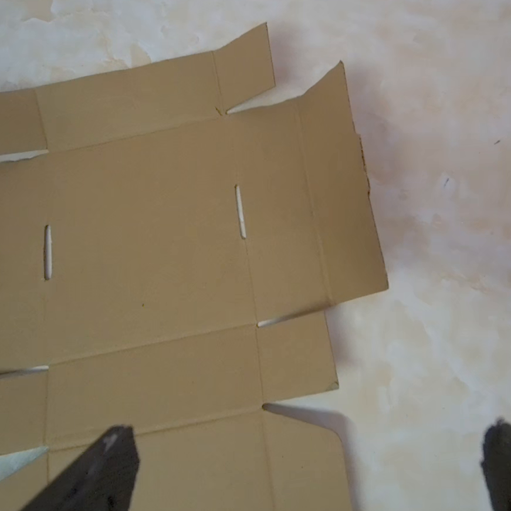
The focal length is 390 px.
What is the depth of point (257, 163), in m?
0.301
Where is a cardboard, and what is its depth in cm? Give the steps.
Pixel: (143, 181)
Edge pixels: (80, 78), (133, 346)
Apparent span = √((133 - 80)² + (346 - 78)²) = 273 px
Real span ≈ 20.5 cm
Depth = focal length × real span / apparent span = 390 × 20.5 / 273 = 29.3 cm
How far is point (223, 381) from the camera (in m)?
0.265
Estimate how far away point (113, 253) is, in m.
0.292
